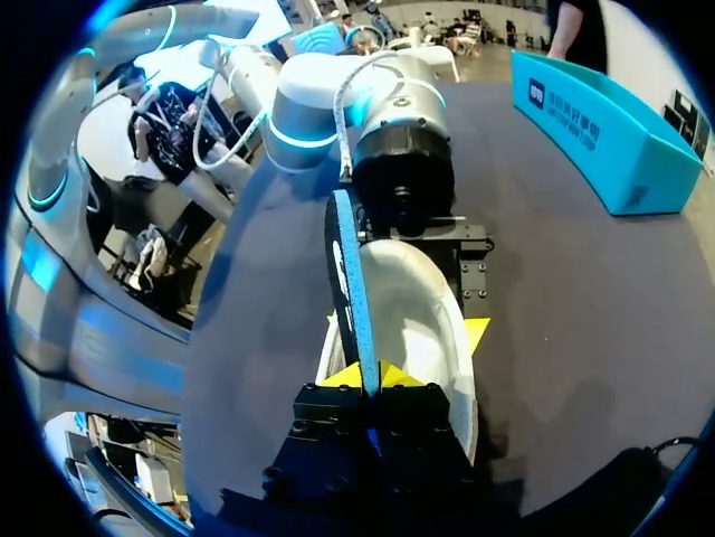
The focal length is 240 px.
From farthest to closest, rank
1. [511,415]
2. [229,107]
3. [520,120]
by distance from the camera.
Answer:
[229,107], [520,120], [511,415]

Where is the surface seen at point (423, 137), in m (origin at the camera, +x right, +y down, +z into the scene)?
(0.031, -0.084, 0.123)

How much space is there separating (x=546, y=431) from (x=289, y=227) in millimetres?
393

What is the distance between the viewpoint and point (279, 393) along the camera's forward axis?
208 mm

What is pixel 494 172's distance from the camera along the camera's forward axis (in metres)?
0.272

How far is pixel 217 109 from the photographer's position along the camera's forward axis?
1.777 metres

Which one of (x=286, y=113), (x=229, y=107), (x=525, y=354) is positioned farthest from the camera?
(x=229, y=107)

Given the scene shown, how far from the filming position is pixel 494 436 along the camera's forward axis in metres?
0.140

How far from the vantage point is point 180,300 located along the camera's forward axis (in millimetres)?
1534

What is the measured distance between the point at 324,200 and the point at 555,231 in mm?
315

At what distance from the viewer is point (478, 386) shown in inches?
6.53

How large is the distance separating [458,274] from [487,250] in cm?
3.0

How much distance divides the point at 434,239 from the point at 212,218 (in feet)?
8.588

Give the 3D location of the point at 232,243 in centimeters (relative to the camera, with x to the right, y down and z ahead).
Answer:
(-24.6, -5.6, 35.9)

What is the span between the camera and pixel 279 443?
0.180 meters

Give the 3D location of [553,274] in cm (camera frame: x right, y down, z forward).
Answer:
(18.2, -0.1, 18.7)

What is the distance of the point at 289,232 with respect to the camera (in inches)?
12.65

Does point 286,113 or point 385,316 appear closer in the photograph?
point 385,316

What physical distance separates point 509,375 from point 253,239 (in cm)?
38.5

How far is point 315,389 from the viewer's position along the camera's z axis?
3.32 inches

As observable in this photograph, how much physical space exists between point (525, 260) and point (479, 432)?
169mm

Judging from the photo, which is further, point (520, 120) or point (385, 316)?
point (520, 120)

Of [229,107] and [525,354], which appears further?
[229,107]
